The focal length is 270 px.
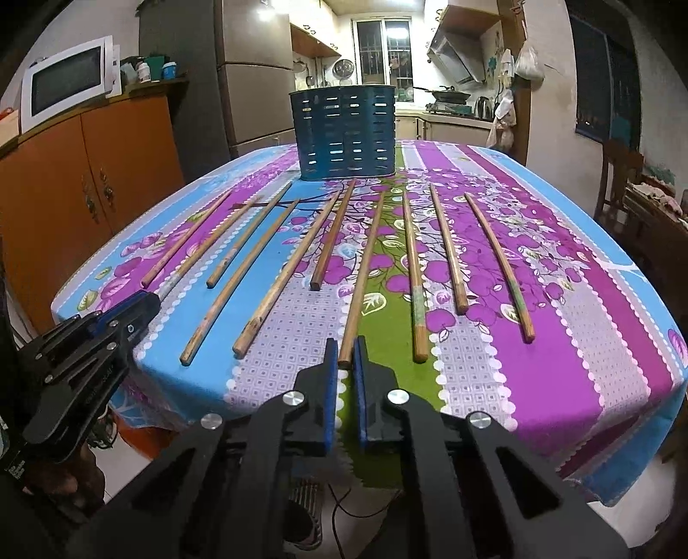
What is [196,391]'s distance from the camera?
0.386ft

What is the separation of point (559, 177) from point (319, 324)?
5.950ft

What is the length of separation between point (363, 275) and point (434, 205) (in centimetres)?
14.8

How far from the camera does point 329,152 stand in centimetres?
34.6

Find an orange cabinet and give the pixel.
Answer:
(86, 181)

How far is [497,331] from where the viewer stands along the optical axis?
0.13 meters

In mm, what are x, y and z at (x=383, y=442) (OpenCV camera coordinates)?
(11, 45, 65)

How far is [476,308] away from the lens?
0.15 meters

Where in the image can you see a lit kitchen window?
(382,47)

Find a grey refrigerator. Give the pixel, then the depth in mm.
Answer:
(254, 77), 806 mm

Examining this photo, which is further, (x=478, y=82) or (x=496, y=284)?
(x=478, y=82)

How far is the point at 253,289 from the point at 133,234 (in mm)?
315

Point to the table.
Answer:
[623,430]

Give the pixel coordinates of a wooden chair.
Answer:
(619, 181)

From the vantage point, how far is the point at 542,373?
0.348ft

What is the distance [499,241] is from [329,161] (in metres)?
0.26

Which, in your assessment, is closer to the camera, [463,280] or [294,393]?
[294,393]

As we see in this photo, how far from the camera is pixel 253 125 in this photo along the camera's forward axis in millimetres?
908

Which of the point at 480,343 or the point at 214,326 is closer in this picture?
the point at 480,343

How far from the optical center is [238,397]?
11.4cm

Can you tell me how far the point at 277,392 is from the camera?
11.6cm

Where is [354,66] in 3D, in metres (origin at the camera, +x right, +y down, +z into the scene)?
(0.107, -2.880, 2.615)
